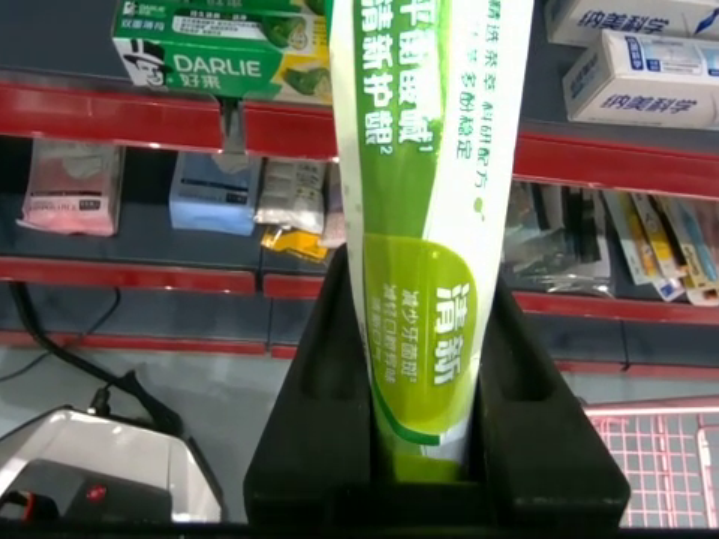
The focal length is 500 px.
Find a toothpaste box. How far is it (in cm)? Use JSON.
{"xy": [656, 81], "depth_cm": 32.5}
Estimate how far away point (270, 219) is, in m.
0.715
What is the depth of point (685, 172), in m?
0.386
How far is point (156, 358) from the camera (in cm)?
114.8
